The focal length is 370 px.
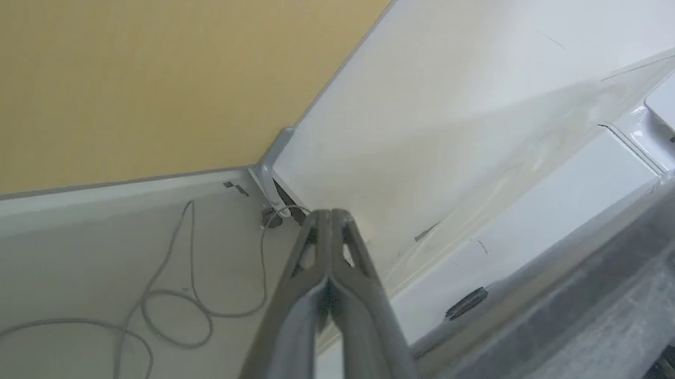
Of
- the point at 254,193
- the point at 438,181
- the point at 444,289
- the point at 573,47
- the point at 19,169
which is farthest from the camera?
the point at 254,193

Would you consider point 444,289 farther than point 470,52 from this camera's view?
No

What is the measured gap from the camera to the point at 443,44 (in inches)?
38.29

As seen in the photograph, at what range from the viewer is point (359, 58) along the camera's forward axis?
1.08m

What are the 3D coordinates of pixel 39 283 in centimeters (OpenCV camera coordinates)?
(-52.0, 16.4, 62.4)

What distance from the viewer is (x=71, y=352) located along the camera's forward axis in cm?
58.2

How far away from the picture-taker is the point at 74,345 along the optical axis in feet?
1.94

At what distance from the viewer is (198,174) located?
3.289ft

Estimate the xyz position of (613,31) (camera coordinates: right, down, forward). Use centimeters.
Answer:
(61.2, -35.3, 81.1)

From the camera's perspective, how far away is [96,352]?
605mm

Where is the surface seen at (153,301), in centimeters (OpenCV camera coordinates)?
(-37.3, 22.8, 73.8)

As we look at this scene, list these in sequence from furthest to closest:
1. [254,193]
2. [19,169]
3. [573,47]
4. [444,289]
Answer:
1. [254,193]
2. [573,47]
3. [19,169]
4. [444,289]

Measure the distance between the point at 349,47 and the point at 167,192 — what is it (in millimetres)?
625

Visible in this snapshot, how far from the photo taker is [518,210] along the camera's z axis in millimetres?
448

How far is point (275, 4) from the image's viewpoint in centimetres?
70.8

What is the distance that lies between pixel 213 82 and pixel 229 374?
0.59 metres

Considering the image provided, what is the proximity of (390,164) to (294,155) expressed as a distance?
33.1 cm

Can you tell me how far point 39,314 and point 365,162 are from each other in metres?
0.84

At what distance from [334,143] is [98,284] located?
723 mm

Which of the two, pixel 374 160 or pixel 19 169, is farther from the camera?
pixel 374 160

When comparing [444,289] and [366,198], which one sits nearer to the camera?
[444,289]

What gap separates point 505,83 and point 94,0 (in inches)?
33.82

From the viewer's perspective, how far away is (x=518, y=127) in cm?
92.2
